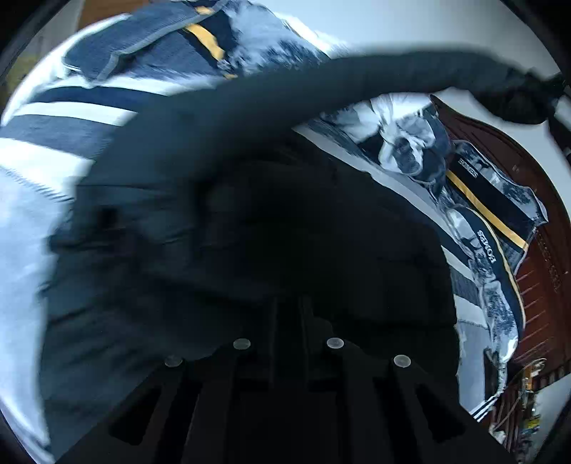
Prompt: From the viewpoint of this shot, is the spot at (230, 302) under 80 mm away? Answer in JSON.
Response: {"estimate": false}

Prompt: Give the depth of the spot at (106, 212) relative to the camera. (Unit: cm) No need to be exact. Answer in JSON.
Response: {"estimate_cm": 15}

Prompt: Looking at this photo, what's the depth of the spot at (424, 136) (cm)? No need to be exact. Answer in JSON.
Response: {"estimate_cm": 57}

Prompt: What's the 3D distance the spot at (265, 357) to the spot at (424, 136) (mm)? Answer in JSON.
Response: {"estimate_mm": 812}

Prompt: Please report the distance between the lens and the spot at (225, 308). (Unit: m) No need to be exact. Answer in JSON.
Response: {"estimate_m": 0.15}

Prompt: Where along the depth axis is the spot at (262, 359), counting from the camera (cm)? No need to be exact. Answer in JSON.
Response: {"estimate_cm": 7}

